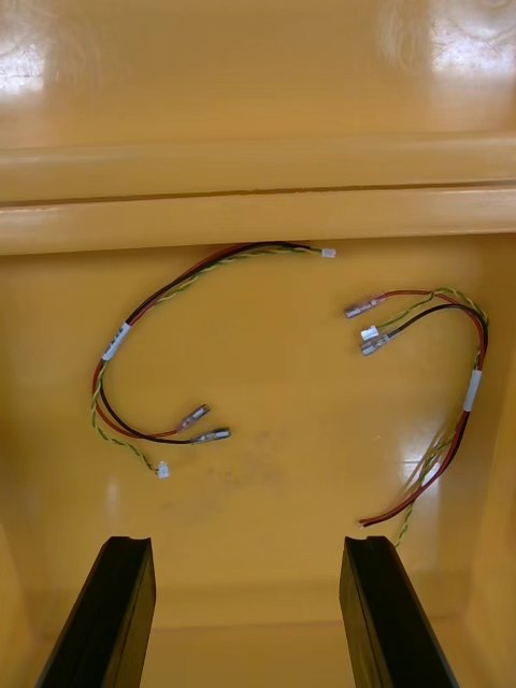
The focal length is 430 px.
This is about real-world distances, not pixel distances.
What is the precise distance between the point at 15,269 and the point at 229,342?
0.11 m

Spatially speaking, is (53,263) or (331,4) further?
(53,263)

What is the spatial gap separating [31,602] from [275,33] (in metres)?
0.36

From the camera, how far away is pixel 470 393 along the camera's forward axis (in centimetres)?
22.9

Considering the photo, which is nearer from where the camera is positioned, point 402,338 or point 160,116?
point 160,116

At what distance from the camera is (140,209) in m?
0.14

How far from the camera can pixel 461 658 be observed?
0.28m

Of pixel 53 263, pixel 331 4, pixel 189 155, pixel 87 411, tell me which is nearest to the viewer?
pixel 189 155

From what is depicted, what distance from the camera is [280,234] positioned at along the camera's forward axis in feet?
0.46

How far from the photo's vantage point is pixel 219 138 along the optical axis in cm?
18.6

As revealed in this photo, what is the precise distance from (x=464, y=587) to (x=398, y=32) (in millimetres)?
328

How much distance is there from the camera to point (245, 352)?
8.71 inches

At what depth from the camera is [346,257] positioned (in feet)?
0.68

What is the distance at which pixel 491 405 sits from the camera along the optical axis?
9.36 inches

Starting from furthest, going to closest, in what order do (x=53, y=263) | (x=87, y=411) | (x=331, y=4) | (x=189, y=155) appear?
(x=87, y=411)
(x=53, y=263)
(x=331, y=4)
(x=189, y=155)

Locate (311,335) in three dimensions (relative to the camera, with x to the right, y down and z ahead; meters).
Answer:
(0.032, -0.004, 0.219)

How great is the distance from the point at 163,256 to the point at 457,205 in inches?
5.00

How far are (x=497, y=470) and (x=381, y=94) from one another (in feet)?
0.71

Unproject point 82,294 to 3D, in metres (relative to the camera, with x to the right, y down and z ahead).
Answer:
(-0.082, -0.024, 0.208)

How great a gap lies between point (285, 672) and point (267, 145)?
1.038 ft

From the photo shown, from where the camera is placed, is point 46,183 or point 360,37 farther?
point 360,37

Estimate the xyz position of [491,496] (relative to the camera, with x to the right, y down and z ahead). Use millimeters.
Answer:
(149, 94, 258)

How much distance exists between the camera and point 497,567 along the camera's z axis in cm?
26.1
